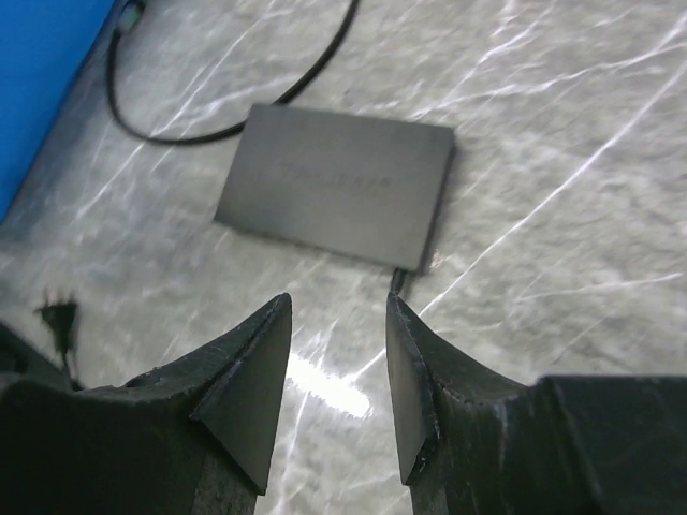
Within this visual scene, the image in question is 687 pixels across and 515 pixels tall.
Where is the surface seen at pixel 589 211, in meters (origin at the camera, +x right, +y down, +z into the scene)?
(0.150, -0.027, 0.265)

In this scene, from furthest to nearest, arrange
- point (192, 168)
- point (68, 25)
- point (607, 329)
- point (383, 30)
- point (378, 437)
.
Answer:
point (68, 25) → point (192, 168) → point (383, 30) → point (378, 437) → point (607, 329)

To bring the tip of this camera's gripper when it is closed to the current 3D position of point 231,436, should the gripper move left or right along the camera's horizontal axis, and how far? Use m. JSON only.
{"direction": "left", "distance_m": 0.018}

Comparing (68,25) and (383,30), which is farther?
(68,25)

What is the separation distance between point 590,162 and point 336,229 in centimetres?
17.1

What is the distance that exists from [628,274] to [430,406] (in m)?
0.24

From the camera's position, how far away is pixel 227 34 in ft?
1.26

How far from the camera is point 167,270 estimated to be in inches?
13.71

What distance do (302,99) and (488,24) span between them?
153 millimetres

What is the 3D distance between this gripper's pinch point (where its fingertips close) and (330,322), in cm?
15.3

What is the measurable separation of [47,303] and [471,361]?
42.0cm

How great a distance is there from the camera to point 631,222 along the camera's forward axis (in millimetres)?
257

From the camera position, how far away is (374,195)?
0.28m

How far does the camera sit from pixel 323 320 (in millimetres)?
301

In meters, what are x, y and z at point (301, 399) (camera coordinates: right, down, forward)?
(-0.035, 0.100, 0.293)

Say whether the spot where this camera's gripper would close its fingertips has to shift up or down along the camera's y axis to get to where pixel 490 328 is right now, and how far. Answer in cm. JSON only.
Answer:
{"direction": "down", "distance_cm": 2.8}

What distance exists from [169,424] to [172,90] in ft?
1.32

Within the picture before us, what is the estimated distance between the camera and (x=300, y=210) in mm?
296

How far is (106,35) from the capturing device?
428 millimetres

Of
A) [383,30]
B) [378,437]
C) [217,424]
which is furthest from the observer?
[383,30]

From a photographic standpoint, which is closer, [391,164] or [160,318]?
[391,164]

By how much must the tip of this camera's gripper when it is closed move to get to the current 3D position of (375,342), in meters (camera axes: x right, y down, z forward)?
(0.021, 0.041, 0.138)

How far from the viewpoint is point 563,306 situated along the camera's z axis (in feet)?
0.85

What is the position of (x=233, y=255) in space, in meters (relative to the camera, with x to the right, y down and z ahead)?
(-0.093, 0.000, 0.333)

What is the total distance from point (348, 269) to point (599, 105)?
201 mm

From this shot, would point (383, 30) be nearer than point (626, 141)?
No

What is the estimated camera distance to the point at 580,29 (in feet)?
0.95
